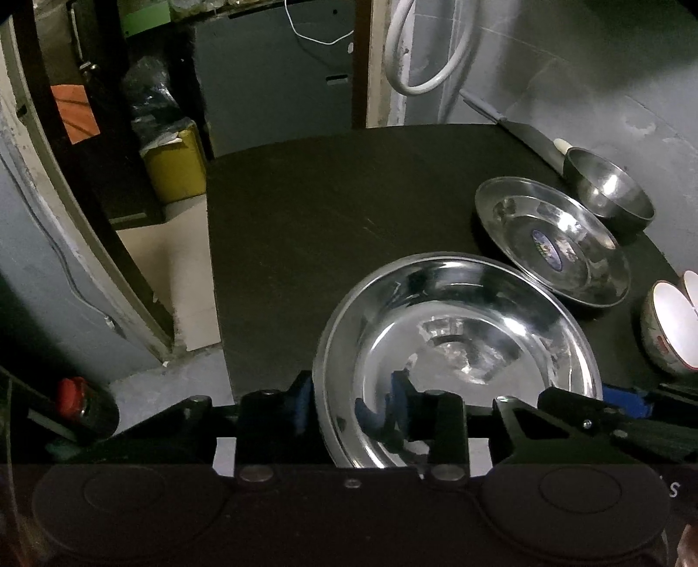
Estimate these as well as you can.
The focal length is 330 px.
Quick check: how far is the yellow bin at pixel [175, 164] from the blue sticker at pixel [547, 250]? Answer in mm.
1464 mm
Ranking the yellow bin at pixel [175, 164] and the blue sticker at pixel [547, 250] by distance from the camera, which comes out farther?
the yellow bin
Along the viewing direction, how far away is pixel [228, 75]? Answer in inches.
26.8 in
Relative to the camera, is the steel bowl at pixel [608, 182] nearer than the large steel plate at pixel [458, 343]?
no
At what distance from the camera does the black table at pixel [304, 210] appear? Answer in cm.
26.3 cm
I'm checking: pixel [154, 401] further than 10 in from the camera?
yes
